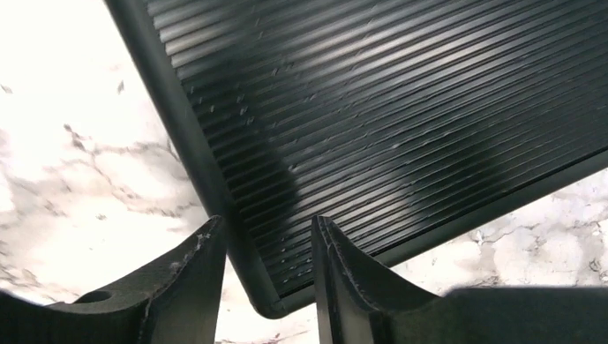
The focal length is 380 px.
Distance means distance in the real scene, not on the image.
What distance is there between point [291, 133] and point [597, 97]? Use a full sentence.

Point [291, 133] and point [597, 97] are 15.7 centimetres apart.

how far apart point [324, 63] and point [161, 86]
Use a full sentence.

Point [324, 63] and point [161, 86] sit about 6.7 centimetres from each other.

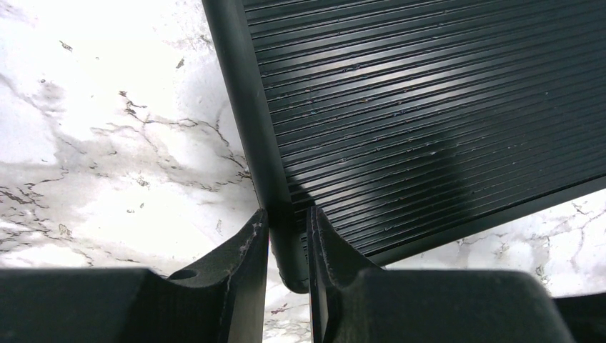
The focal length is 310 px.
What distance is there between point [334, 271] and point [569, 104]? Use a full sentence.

Point [334, 271] and point [569, 104] are 19.9 centimetres apart.

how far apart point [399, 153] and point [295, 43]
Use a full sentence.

Point [399, 153] and point [295, 43] sit about 7.5 centimetres from each other.

